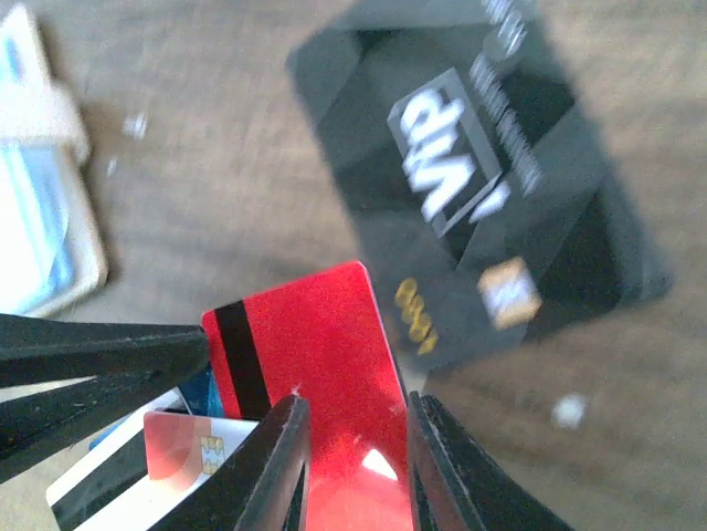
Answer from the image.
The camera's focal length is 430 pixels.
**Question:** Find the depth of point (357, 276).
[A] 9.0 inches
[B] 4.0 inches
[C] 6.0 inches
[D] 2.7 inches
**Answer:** [B] 4.0 inches

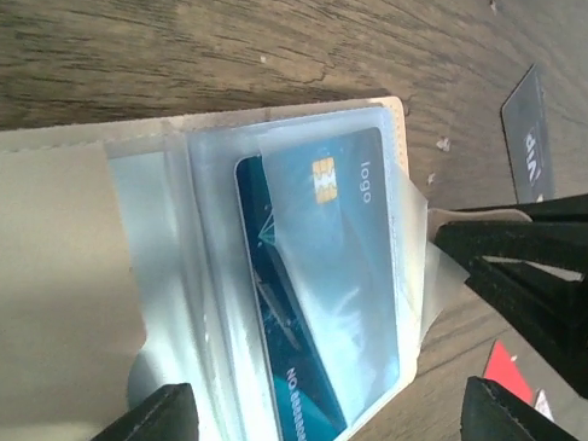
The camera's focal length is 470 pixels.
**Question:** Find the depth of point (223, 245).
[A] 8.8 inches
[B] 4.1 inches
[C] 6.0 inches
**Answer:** [B] 4.1 inches

